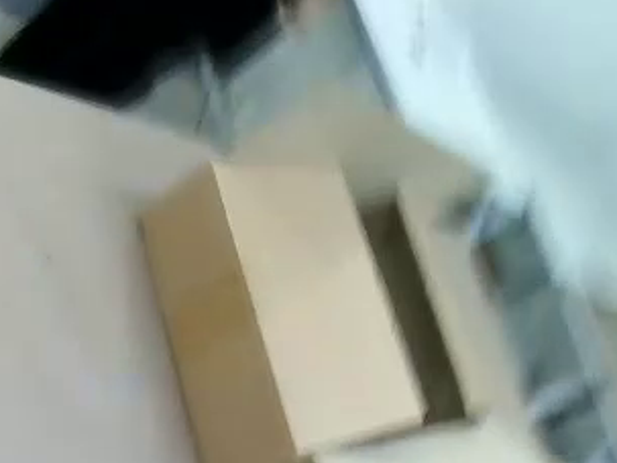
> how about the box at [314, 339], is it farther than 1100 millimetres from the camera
no
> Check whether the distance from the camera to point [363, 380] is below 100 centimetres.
yes
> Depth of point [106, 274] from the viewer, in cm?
around 59 centimetres
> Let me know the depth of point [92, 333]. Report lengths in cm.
around 55 centimetres
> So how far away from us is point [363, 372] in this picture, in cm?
around 58 centimetres
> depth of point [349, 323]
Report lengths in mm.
around 595 millimetres
